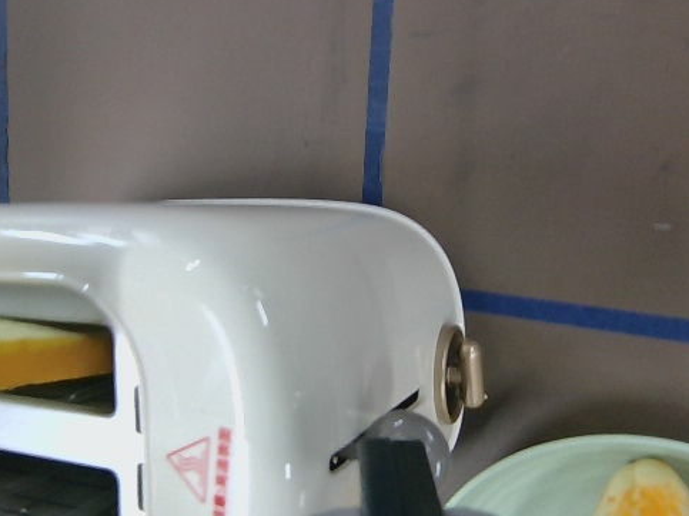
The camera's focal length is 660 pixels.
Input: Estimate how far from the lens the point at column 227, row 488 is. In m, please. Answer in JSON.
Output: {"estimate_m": 0.166}
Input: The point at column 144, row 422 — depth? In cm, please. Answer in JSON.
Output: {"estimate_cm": 17.6}
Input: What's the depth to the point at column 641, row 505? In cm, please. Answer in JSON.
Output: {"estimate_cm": 25.9}
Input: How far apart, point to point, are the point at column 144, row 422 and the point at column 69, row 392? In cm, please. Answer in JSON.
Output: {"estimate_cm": 4.5}
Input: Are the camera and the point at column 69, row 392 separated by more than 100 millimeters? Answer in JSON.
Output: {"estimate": true}
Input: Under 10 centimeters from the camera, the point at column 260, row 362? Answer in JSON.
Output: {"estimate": false}
